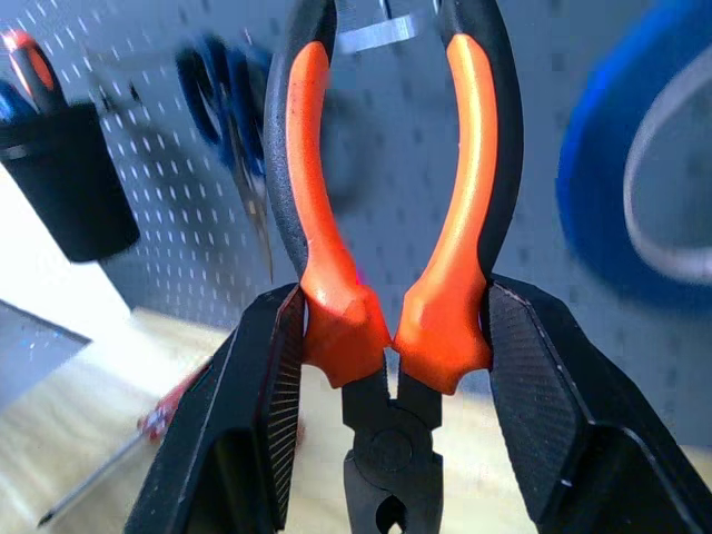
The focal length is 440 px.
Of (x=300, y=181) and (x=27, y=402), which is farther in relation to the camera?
(x=27, y=402)

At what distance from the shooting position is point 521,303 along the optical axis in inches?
3.11

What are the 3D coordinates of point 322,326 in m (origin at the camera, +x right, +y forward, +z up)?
(-0.006, 0.092, -0.013)

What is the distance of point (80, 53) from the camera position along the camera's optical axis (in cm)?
34.8

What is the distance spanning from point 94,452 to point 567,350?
486mm

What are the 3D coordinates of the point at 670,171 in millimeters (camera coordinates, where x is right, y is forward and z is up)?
(127, 172, 37)

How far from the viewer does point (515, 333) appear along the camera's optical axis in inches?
3.15

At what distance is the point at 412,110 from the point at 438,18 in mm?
131

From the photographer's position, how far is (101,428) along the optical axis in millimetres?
447

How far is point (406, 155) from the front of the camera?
0.796 feet

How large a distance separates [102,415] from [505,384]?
50.1 cm

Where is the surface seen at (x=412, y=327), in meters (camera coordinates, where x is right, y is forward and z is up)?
(0.013, 0.090, -0.013)

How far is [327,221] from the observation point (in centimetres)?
9.5

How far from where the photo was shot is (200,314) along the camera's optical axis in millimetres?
509

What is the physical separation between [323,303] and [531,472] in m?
0.049

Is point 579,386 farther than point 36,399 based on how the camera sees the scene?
No

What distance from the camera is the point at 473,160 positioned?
0.090 metres

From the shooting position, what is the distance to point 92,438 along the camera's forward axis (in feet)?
1.445

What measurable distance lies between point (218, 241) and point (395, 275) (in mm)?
179

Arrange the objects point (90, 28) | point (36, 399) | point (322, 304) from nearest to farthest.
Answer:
point (322, 304) < point (90, 28) < point (36, 399)

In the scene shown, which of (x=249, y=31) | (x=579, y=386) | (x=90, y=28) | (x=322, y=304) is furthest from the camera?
(x=90, y=28)

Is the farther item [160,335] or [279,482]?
[160,335]

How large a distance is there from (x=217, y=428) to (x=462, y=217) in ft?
0.197
